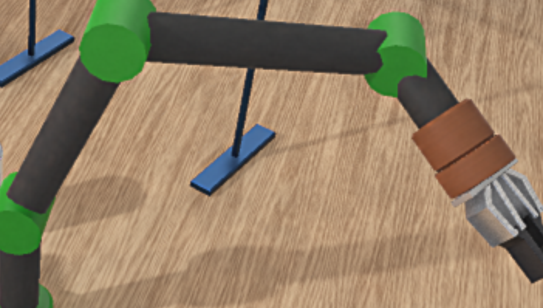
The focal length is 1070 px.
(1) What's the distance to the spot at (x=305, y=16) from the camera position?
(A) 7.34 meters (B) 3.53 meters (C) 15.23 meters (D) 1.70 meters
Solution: D
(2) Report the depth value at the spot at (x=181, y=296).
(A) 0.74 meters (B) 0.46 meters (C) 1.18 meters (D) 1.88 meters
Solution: C
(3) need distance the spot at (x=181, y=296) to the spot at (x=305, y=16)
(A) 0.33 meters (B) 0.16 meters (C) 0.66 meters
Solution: C
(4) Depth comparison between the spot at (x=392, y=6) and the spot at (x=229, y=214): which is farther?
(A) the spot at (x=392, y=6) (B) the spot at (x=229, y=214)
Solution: A
